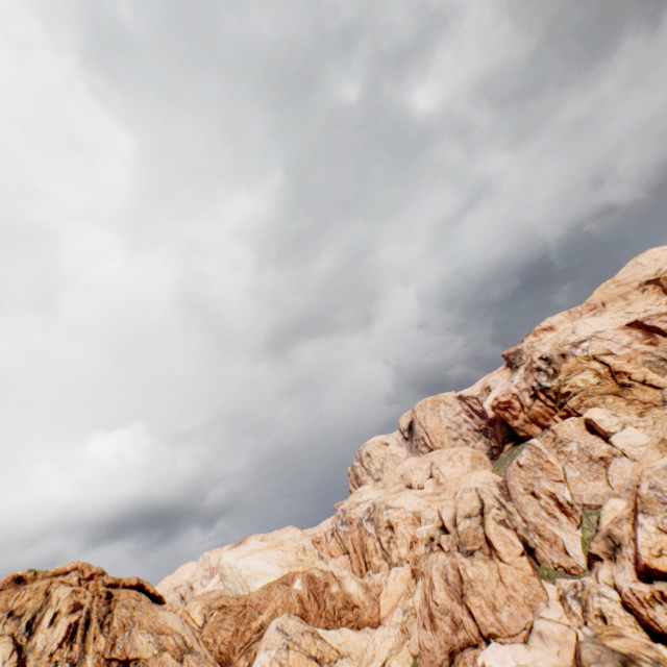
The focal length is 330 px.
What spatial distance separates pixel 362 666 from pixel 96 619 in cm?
2696

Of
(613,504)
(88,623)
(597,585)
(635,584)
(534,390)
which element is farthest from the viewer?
(534,390)

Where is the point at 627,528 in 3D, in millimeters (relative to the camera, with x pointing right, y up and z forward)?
(17642, -11710, 19984)

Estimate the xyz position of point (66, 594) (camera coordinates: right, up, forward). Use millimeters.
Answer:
(-26051, -25441, 32500)

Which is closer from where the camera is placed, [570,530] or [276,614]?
[570,530]

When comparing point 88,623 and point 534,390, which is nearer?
point 88,623

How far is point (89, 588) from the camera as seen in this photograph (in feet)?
126

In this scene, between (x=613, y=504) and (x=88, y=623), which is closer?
(x=613, y=504)

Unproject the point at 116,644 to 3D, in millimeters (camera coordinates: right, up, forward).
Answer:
(-20687, -29617, 31750)

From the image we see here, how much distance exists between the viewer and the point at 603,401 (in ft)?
91.1

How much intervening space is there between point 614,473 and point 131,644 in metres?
45.9

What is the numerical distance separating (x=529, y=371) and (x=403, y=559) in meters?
49.3

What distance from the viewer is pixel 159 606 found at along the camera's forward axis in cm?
4391

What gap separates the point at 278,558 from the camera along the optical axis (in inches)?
2251

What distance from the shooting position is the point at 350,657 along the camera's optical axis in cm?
4028

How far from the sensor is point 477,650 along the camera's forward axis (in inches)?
911

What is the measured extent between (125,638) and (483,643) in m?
33.5

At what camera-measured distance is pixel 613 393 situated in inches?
1106

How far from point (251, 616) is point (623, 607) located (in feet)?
140

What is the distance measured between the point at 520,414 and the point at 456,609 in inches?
2546

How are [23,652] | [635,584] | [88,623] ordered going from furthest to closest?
[88,623], [23,652], [635,584]

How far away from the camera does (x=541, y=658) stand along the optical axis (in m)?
19.1

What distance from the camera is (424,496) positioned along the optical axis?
7388cm
